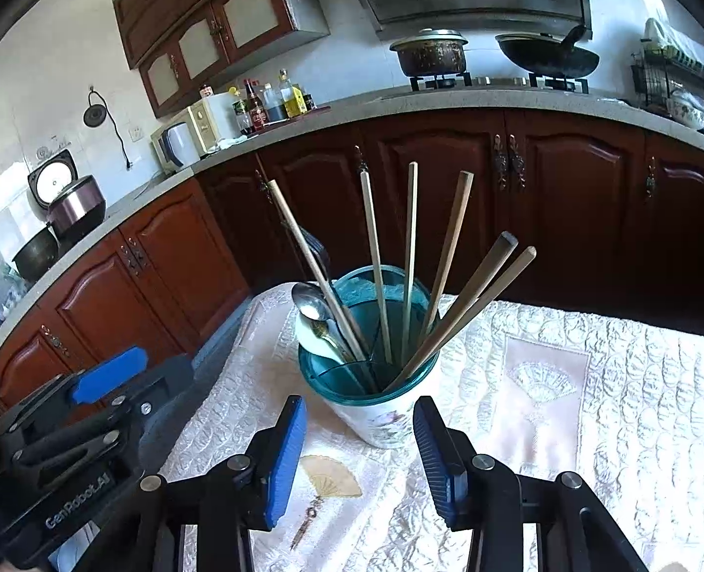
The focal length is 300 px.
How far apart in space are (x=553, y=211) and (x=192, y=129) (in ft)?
4.91

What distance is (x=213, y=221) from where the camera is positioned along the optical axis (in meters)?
1.27

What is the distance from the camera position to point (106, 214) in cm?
96.9

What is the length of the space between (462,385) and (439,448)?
248 millimetres

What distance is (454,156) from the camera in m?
0.73

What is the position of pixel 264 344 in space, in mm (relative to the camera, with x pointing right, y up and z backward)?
(-123, -80, -408)

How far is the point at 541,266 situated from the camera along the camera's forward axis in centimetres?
79.6

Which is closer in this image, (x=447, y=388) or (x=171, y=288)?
(x=447, y=388)

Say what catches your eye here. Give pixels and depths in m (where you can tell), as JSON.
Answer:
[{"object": "cloth-covered table", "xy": [624, 397]}, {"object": "white spoon", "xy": [315, 340], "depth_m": 0.259}, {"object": "metal spoon", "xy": [310, 301], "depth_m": 0.262}]

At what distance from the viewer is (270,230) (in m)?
1.19

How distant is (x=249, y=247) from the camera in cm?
130.9

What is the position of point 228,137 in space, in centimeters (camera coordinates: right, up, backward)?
(-58.5, 73.5, -126.3)

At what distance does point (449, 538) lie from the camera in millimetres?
180

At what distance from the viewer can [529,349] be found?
0.925ft

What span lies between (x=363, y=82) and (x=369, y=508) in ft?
4.88

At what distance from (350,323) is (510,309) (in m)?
0.18

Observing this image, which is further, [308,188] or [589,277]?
[308,188]

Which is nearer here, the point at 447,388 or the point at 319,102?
the point at 447,388
